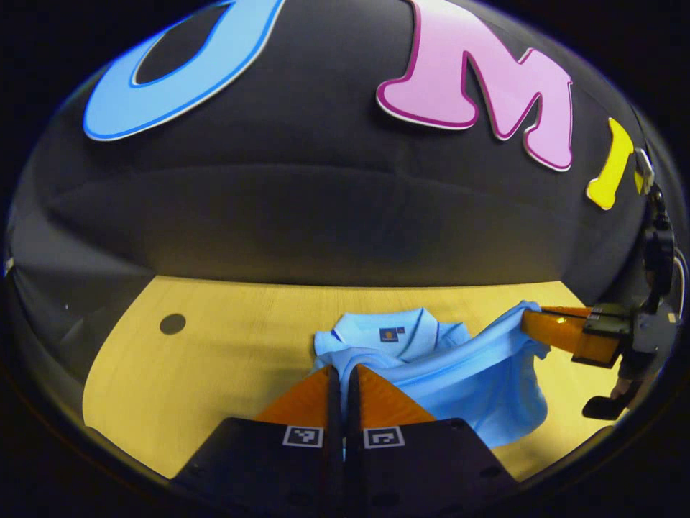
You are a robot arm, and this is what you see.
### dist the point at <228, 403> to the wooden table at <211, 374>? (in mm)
52 mm

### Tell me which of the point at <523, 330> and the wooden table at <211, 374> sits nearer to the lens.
the point at <523, 330>

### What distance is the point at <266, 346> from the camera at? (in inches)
11.3 in

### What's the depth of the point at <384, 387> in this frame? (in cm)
10.3 cm

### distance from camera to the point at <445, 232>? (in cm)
30.1 cm

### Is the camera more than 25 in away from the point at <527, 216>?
no

